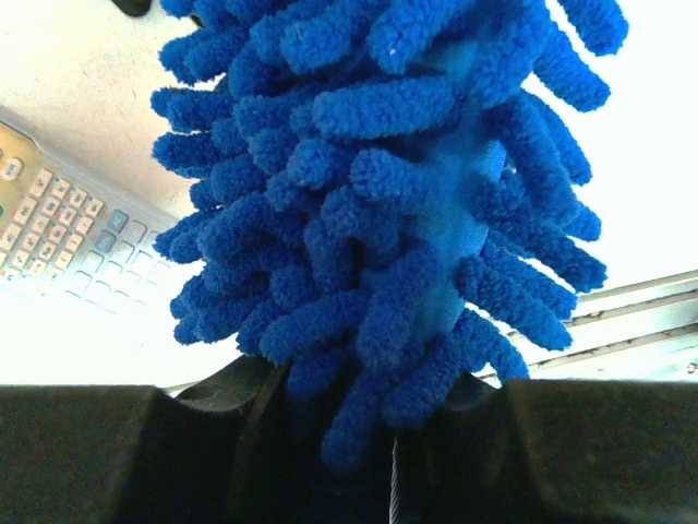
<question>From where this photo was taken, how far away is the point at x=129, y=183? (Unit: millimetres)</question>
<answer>235 millimetres.</answer>
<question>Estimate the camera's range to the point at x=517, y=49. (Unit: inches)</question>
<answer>2.6 inches.</answer>
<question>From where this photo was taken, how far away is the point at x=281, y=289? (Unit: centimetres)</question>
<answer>8.6 centimetres.</answer>
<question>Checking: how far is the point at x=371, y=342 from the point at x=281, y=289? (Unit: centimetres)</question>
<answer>2.3 centimetres.</answer>
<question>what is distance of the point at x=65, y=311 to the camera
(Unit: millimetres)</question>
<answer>232 millimetres.</answer>
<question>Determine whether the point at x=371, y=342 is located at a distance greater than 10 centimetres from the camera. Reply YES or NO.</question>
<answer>NO.</answer>
